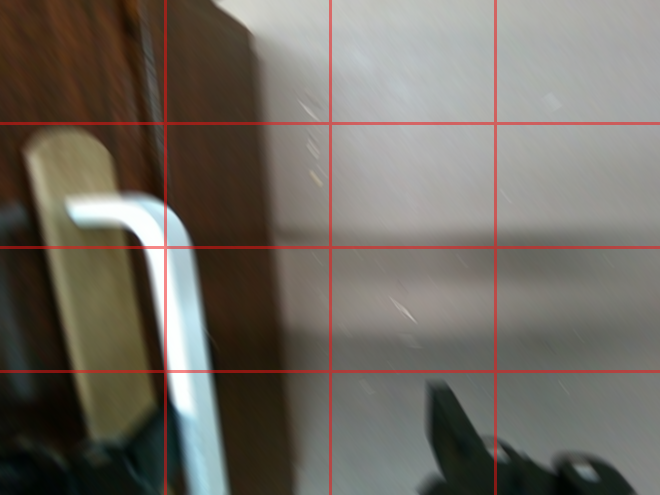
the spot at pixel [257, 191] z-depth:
0.246 m
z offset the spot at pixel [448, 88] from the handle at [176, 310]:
0.111 m
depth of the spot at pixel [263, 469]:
0.249 m
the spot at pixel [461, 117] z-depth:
0.231 m
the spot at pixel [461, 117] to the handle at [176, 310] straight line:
0.191 m
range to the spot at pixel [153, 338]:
0.154 m
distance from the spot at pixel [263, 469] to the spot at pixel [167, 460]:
0.139 m
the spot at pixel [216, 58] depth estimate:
0.199 m
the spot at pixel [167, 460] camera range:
0.129 m
